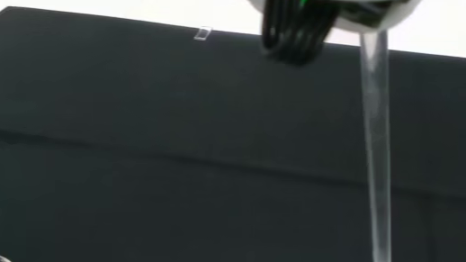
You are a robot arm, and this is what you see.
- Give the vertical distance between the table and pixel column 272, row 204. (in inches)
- 0.0 inches
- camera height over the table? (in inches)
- 15.6 inches
